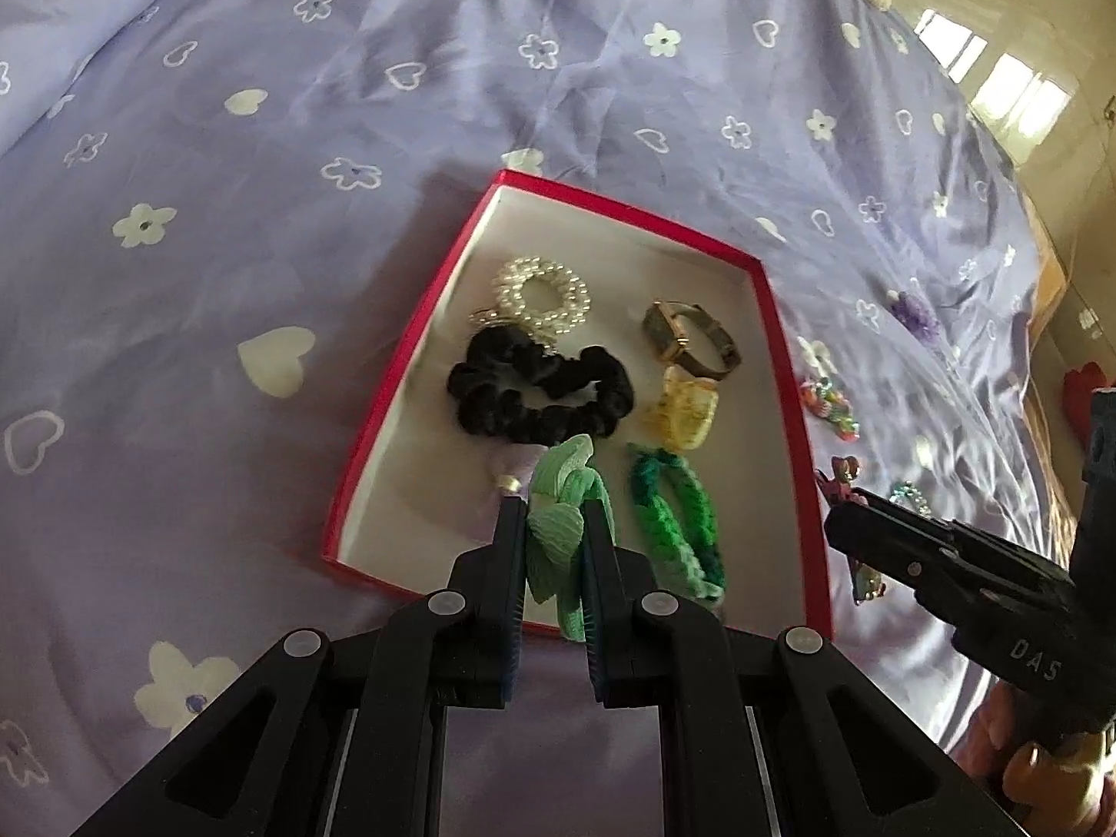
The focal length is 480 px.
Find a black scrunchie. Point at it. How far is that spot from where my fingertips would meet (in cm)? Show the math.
Where the fingertips would meet: pixel (549, 517), depth: about 13.1 cm
Black scrunchie: pixel (488, 409), depth: about 20.3 cm
Ahead = object depth - fingertip depth = 20.3 - 13.1 = 7.2 cm
Right of the fingertips: about -2.6 cm
Down from the fingertips: about -2.8 cm
Distance = sqrt(ahead^2 + right^2 + down^2) = sqrt(7.2^2 + (-2.6)^2 + (-2.8)^2) = 8.2 cm
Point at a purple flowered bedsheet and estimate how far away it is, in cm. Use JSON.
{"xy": [197, 260], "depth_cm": 19.6}
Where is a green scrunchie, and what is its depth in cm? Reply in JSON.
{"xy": [565, 482], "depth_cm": 12.0}
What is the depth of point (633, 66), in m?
0.412
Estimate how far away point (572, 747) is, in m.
0.122
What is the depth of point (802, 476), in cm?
22.3
